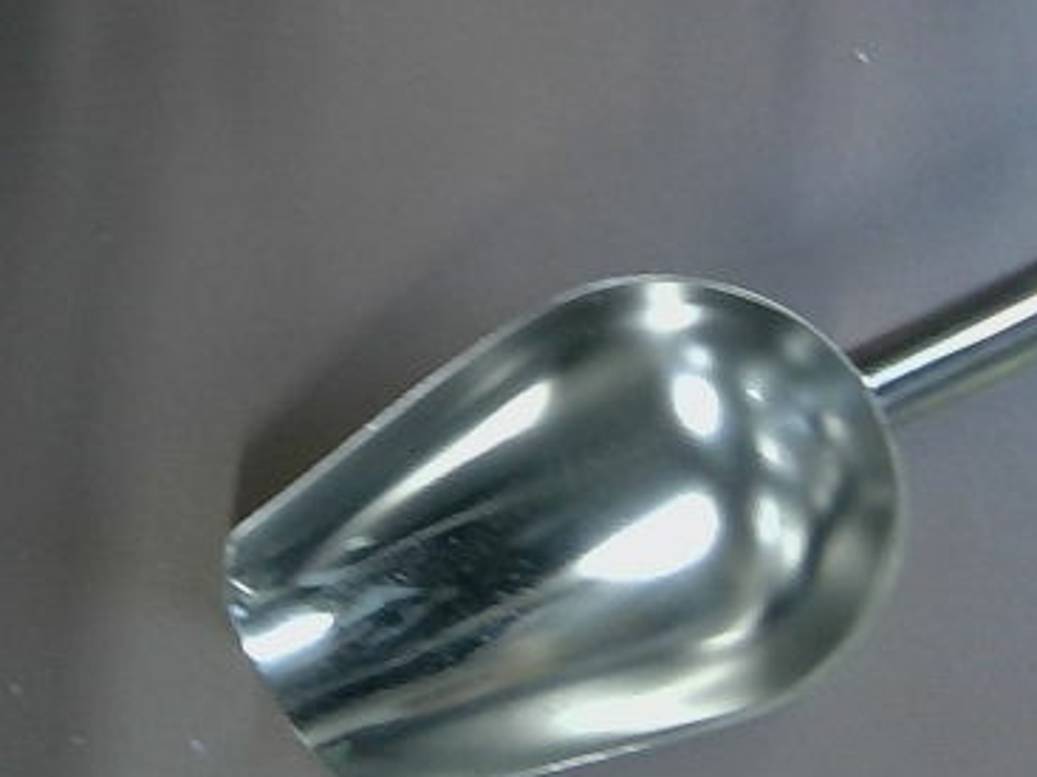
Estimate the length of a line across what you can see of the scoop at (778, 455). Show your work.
Physical size ≈ 8.0 cm
Edge pixels: (716, 285), (847, 640)
Apparent size = √((847 − 716)² + (640 − 285)²) = 378 px
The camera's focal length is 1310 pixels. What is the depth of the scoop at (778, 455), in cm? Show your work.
Depth = focal length × physical size / apparent size = 1310 × 8.0 / 378 = 27.7 cm
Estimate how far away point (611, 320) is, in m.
0.276
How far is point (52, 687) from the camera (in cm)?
30.4
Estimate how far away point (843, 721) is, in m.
0.314
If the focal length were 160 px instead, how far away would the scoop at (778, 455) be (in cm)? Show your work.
Depth = focal length × physical size / apparent size = 160 × 8.0 / 378 = 3.4 cm
